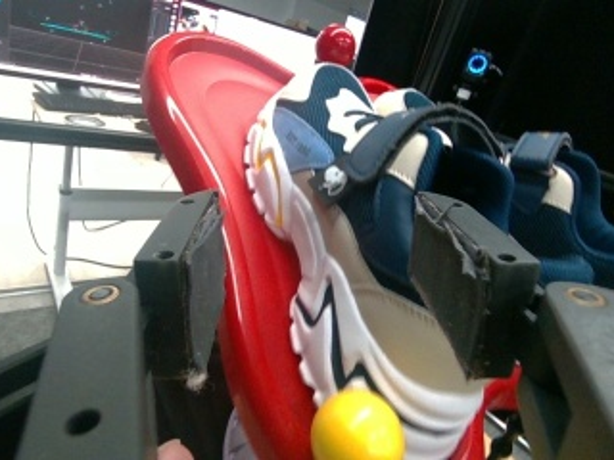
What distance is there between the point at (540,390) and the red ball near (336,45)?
11.6in

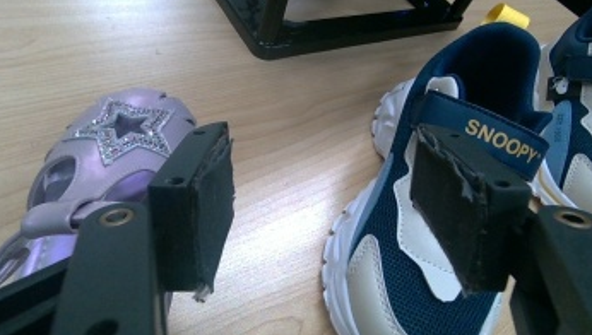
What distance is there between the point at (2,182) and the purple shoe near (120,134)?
3.0in

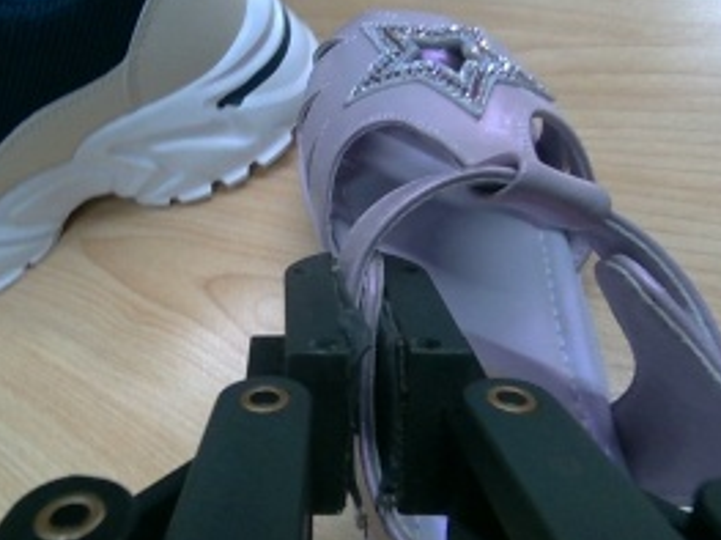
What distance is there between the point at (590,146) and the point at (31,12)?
6.4in

